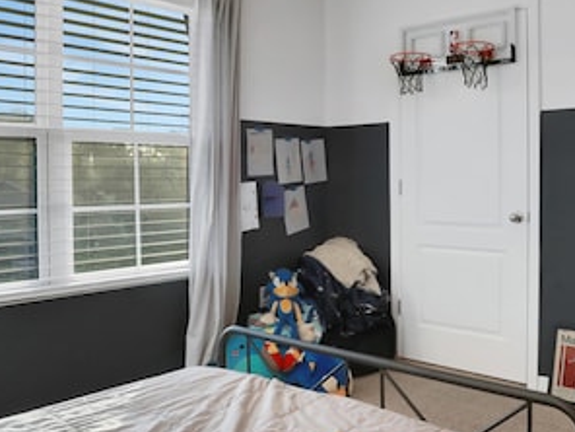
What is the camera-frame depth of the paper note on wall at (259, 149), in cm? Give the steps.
Edges: (259, 127), (260, 177)
True size parallel to the image plane ~ 30.6 cm
Apparent size = sqrt((260 - 259)**2 + (177 - 127)**2) = 50 px
Focal length ~ 640 px
Distance = focal length * true size / apparent size = 640 * 30.6 / 50 = 391.7 cm
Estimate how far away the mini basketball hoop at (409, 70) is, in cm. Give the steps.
Edges: (410, 50), (410, 94)
True size parallel to the image plane ~ 27.5 cm
Apparent size = 94 - 50 = 44 px
Distance = focal length * true size / apparent size = 640 * 27.5 / 44 = 400.0 cm
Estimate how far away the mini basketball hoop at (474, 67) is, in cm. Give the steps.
Edges: (473, 38), (473, 89)
True size parallel to the image plane ~ 29.3 cm
Apparent size = 89 - 38 = 51 px
Distance = focal length * true size / apparent size = 640 * 29.3 / 51 = 367.7 cm
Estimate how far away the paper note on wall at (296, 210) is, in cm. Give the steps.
Edges: (291, 187), (298, 232)
True size parallel to the image plane ~ 29.6 cm
Apparent size = sqrt((298 - 291)**2 + (232 - 187)**2) = 46 px
Distance = focal length * true size / apparent size = 640 * 29.6 / 46 = 411.8 cm
